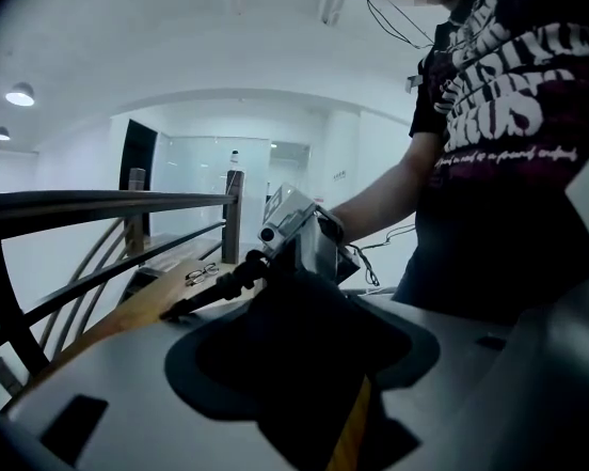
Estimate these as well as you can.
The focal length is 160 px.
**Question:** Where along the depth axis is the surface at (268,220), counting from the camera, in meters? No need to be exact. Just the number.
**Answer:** 0.2

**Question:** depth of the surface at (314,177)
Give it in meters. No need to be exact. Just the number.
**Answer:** 3.3

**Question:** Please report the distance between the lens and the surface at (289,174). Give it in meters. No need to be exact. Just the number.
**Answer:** 4.7

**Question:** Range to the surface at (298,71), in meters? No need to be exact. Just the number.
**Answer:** 1.2

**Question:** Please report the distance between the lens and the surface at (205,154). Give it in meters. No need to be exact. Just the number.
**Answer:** 3.1

